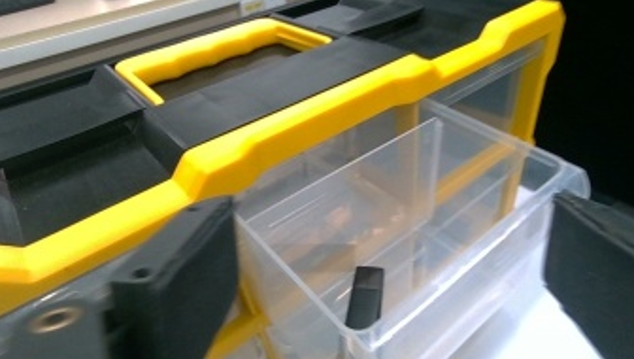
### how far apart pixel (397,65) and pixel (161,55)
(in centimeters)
14.6

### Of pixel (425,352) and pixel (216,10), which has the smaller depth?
pixel (425,352)

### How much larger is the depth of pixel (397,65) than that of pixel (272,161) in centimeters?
3.2

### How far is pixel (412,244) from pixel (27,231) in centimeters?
20.0

